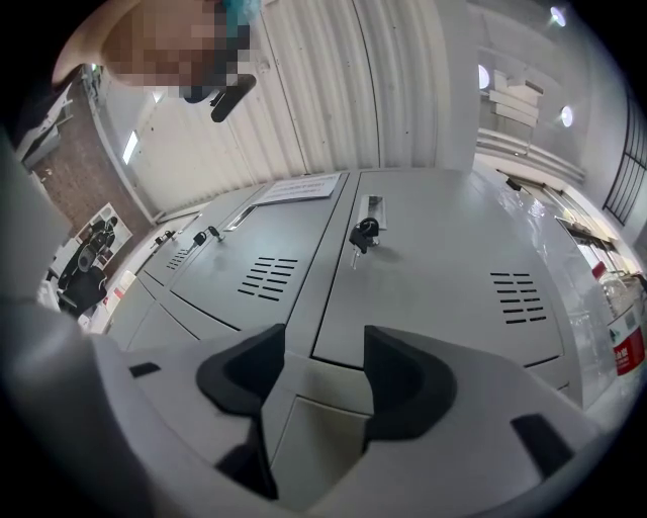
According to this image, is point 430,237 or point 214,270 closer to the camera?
point 430,237

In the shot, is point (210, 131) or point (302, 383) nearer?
point (302, 383)

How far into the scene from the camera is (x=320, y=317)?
13.6cm

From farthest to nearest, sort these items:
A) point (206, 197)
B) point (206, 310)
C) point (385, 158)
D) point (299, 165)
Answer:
point (206, 197), point (299, 165), point (385, 158), point (206, 310)

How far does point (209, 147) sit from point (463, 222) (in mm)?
2423

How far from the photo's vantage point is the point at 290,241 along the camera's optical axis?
227mm

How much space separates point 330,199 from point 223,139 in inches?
77.42

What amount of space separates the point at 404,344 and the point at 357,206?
23.3 cm

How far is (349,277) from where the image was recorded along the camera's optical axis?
0.160 meters

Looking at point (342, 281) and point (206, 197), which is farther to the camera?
point (206, 197)

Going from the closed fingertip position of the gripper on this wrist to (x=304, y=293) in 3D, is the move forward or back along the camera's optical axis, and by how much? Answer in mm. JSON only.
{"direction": "forward", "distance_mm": 51}

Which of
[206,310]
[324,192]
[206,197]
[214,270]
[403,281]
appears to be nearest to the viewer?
[403,281]

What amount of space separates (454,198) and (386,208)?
0.139m

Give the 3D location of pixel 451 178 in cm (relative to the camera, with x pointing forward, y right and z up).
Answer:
(27.8, 30.4, 18.1)

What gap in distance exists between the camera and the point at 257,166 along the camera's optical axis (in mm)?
1532

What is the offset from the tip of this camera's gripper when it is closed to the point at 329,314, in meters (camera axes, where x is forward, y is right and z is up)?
(0.030, 0.012, -0.002)

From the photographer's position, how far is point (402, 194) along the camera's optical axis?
256mm

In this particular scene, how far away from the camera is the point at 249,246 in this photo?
243 millimetres

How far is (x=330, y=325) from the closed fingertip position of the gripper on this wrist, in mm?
28

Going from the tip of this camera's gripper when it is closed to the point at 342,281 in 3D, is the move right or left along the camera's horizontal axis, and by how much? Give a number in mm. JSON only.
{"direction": "right", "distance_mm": 27}

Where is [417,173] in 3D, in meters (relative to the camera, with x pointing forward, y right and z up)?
(0.319, 0.232, 0.202)

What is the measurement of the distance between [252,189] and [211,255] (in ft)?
1.088

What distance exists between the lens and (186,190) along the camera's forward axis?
6.790 ft

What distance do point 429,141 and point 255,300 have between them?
1.591 metres

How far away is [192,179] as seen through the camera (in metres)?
1.861

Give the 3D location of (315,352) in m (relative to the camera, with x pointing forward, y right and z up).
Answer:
(0.114, -0.006, -0.081)

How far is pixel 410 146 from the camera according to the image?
1.034 m
